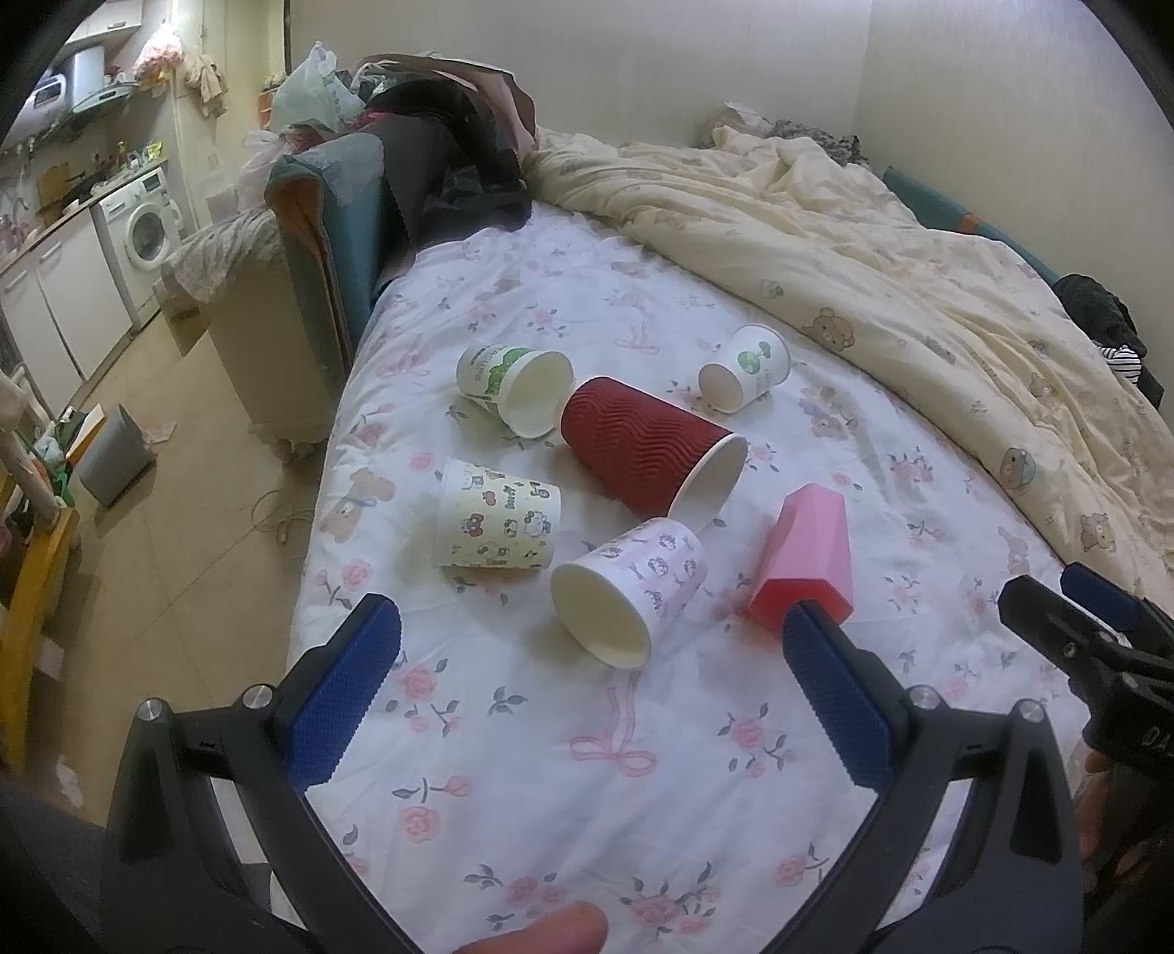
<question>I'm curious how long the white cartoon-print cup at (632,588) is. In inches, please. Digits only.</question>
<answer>3</answer>
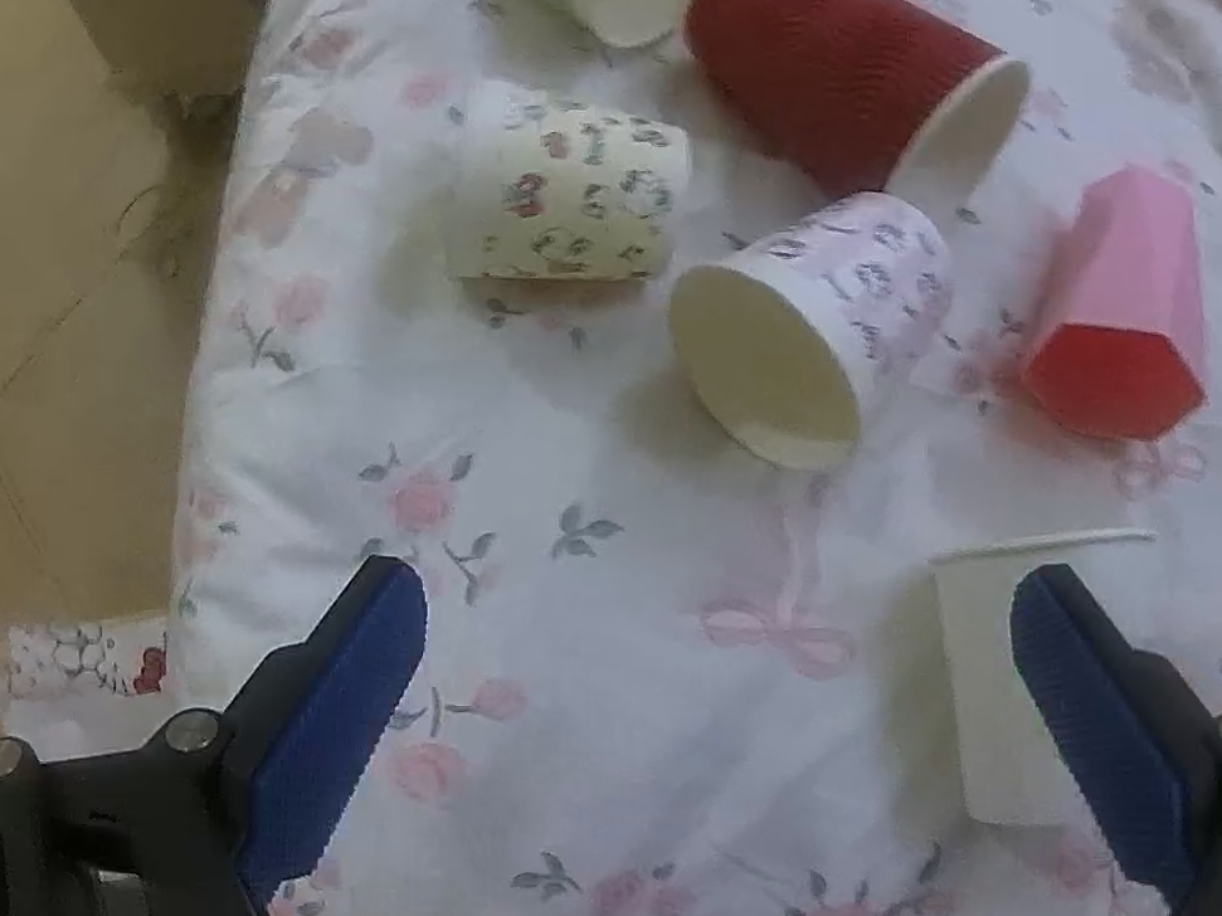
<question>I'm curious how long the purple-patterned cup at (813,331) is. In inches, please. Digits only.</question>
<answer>3</answer>
